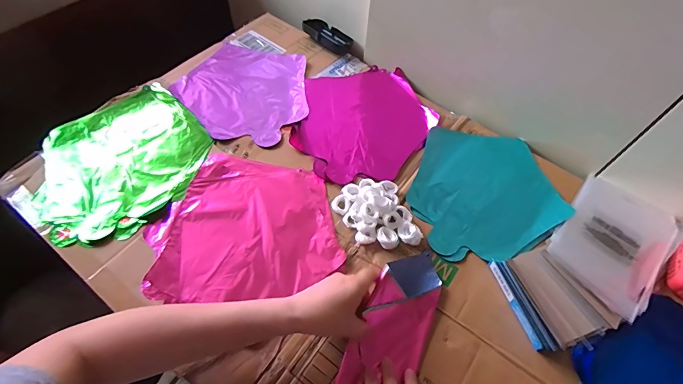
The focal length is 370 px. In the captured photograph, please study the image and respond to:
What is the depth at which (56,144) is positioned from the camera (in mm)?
590

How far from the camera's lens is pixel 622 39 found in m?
0.557

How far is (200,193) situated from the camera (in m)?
0.540

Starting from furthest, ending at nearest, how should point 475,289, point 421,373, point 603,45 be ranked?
point 603,45 > point 475,289 > point 421,373

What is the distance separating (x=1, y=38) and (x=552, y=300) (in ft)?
3.782

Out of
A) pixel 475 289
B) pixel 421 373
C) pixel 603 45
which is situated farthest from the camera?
pixel 603 45

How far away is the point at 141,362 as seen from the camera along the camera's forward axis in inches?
13.73

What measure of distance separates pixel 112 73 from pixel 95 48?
0.108 meters

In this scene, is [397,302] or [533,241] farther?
[533,241]

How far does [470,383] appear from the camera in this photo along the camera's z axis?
16.85 inches

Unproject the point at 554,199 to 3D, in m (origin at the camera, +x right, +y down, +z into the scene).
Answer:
(0.322, 0.012, 0.557)

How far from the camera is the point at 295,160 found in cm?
58.2

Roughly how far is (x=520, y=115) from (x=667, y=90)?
0.648ft

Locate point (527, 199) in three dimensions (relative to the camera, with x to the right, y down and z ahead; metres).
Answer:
(0.282, 0.011, 0.558)

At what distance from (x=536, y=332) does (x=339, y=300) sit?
246 mm

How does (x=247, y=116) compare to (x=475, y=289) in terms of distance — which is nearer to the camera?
(x=475, y=289)

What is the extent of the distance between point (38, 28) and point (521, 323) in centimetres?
110.9

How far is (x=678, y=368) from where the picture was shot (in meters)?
0.440

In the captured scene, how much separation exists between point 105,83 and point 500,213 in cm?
110.7

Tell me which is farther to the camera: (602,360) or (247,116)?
(247,116)

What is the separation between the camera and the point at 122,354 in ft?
1.094

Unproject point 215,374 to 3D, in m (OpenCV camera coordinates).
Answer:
(-0.146, 0.210, 0.425)

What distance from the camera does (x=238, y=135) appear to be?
608mm
